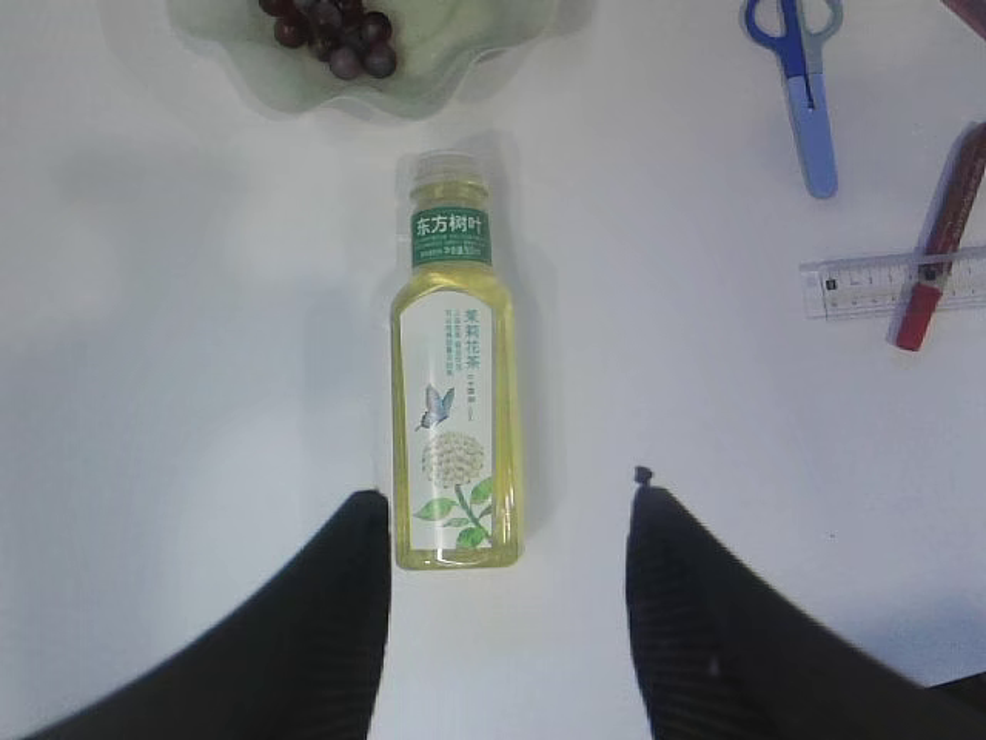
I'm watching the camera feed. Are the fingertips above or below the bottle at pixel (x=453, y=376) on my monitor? below
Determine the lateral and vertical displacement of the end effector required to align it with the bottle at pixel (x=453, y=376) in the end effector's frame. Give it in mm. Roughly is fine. left: 23 and down: 68
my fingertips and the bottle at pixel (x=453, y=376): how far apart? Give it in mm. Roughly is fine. 235
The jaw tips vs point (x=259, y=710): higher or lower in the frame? higher
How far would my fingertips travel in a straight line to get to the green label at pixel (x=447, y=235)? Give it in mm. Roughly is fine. 270
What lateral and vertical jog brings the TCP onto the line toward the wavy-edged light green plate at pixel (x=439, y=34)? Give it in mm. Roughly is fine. left: 36 and up: 82
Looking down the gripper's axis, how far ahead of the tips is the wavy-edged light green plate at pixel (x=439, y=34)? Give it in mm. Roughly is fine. 373
